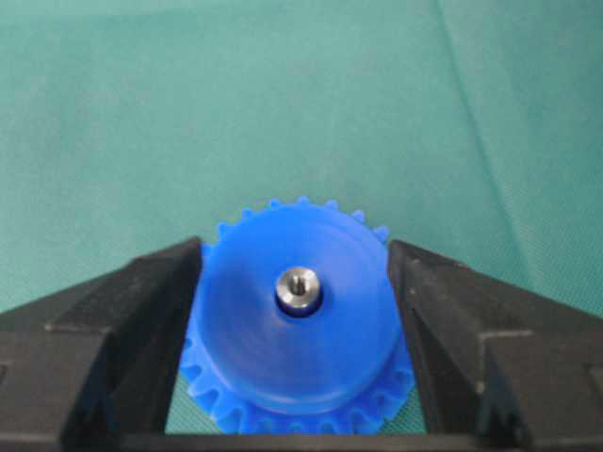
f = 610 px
Input: Which has the larger depth value, the point at (x=437, y=358) or the point at (x=519, y=145)?
Output: point at (x=519, y=145)
